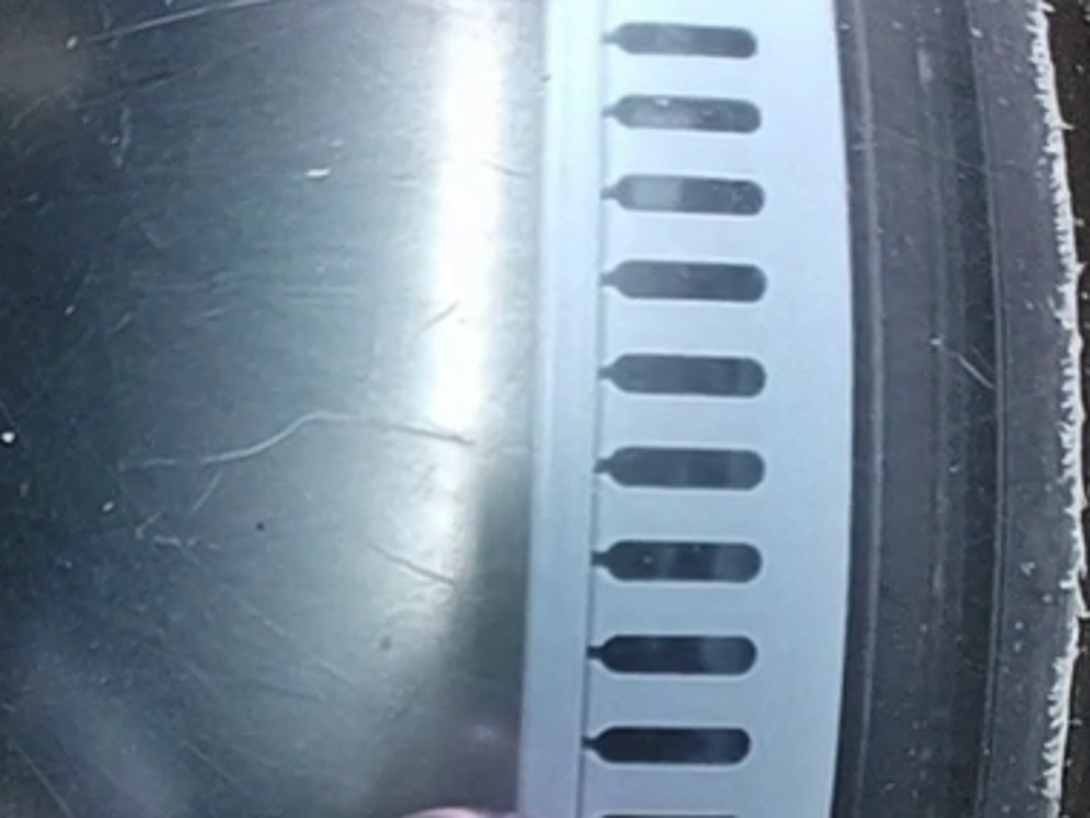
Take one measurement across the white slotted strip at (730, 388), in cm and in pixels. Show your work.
Physical size ≈ 3.7 cm
Opposite edges: (543, 382), (850, 392)
Size in the image = sqrt((850 - 543)^2 + (392 - 382)^2) = 307 px
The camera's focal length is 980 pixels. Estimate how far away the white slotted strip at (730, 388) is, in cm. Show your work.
Distance from the camera = focal length * physical size / size in the image = 980 * 3.7 / 307 = 11.8 cm
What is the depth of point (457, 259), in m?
0.113
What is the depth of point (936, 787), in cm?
10.8
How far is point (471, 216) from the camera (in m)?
0.114
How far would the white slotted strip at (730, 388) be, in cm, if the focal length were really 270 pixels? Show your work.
Distance from the camera = focal length * physical size / size in the image = 270 * 3.7 / 307 = 3.3 cm
